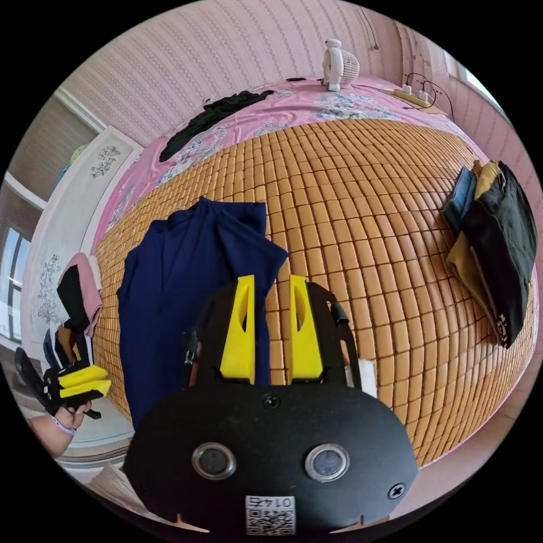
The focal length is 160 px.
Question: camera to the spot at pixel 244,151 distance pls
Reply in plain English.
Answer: The spot at pixel 244,151 sits about 14.3 in away.

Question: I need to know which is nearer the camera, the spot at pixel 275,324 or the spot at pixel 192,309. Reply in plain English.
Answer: The spot at pixel 275,324 is in front.

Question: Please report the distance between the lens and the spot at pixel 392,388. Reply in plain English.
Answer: Approximately 5.7 in.

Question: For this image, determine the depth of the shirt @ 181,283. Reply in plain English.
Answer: 11.4 in.

